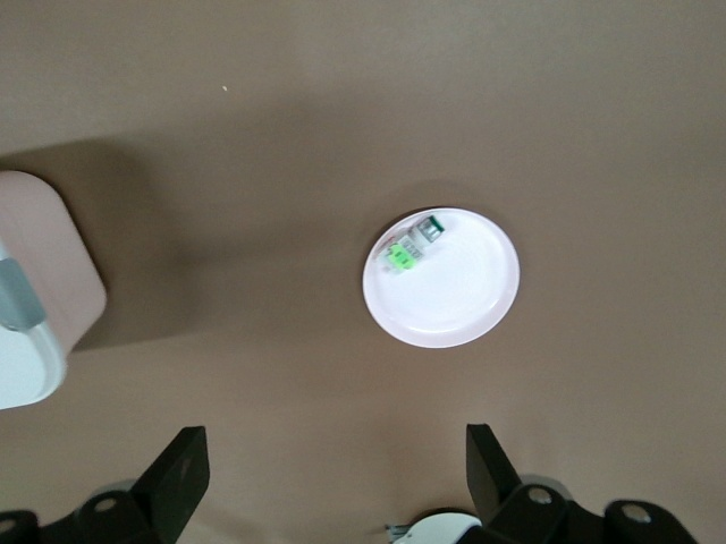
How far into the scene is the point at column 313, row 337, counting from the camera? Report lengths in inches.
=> 22.9 in
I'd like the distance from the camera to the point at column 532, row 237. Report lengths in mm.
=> 518 mm
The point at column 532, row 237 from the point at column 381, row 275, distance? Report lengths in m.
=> 0.185 m
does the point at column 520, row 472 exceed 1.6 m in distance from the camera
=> no
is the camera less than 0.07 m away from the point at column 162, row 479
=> no
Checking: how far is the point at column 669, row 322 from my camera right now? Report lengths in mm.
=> 563 mm
